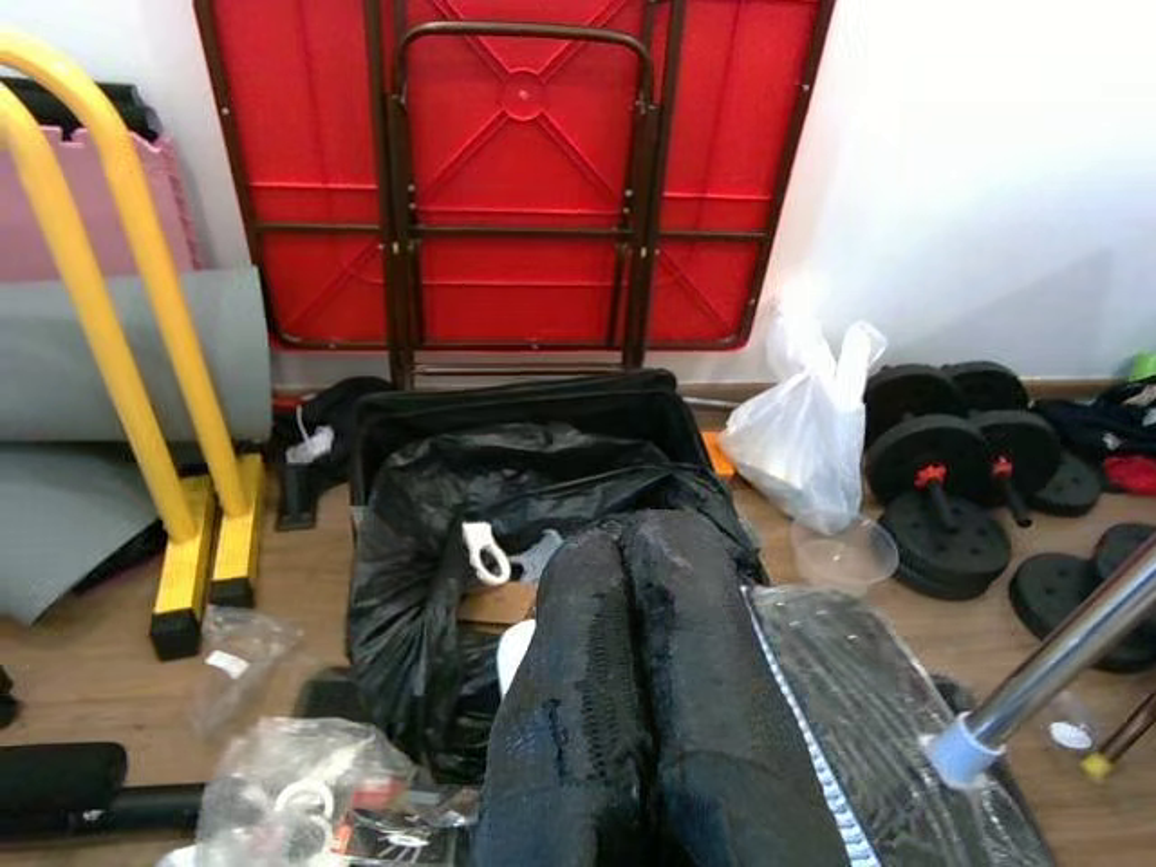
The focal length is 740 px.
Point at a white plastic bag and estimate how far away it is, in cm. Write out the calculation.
Pixel: (792, 441)
Endpoints: (784, 509), (815, 318)
Apparent size = sqrt((815 - 784)**2 + (509 - 318)**2) = 193 px
Actual size ~ 34.1 cm
Distance from the camera = focal length * actual size / apparent size = 740 * 34.1 / 193 = 130.7 cm
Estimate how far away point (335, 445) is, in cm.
127.1
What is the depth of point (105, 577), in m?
1.10
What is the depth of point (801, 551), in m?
1.23
